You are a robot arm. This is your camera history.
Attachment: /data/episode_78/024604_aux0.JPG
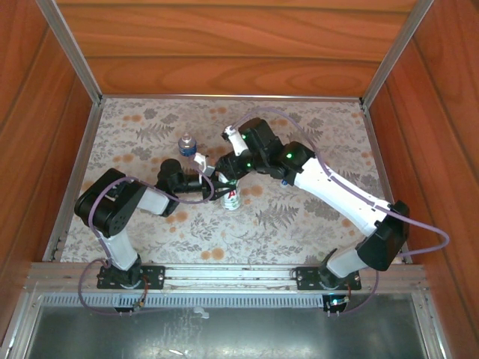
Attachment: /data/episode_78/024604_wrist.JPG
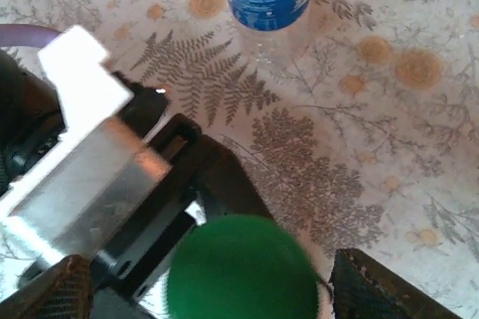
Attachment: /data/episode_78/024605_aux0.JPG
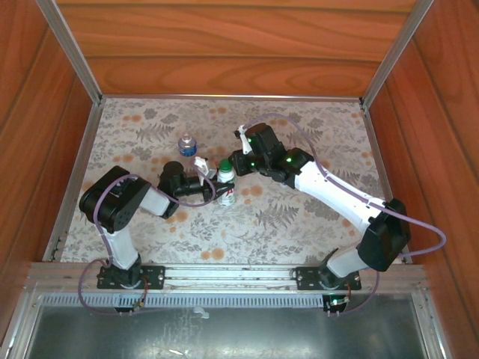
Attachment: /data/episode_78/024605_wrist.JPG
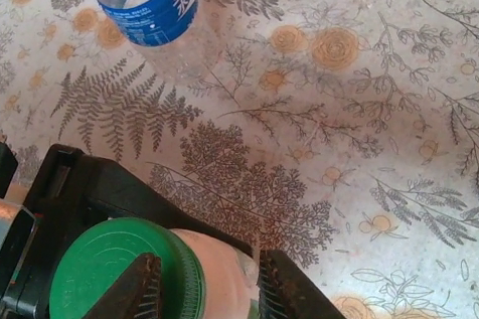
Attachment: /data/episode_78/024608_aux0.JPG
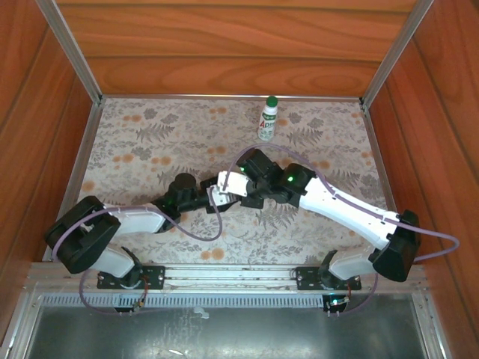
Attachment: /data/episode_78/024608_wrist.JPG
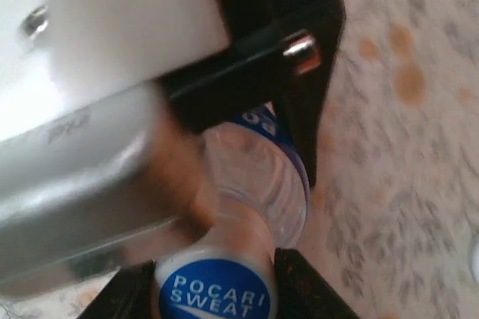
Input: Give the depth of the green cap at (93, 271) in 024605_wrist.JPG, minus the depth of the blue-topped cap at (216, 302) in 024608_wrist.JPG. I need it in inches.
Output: 0.9 inches
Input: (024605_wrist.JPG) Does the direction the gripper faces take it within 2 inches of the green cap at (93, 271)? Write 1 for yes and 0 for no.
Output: 1
